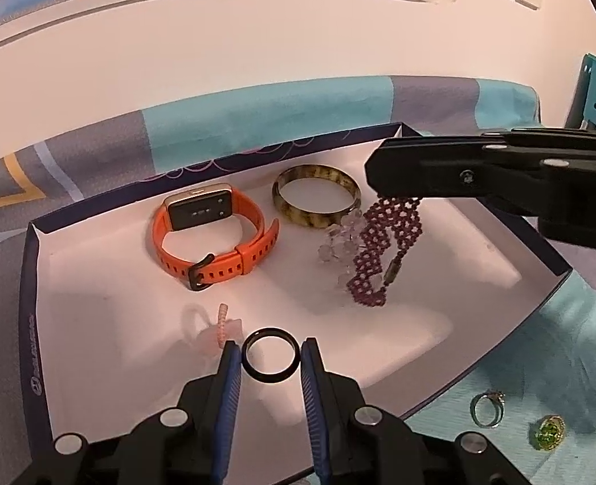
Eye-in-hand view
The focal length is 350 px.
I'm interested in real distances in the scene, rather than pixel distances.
How far are the spot at (394, 452) and the spot at (310, 9) from each other?
32.4 cm or so.
camera to the spot at (514, 342) distance pls
I'd say 17.2 cm.
Please determine how far apart the spot at (334, 298) and the spot at (298, 380) are.
They're about 5.1 cm apart.
Can you tell me which is farther away, the spot at (334, 298) or the spot at (298, 380)?
The spot at (334, 298).
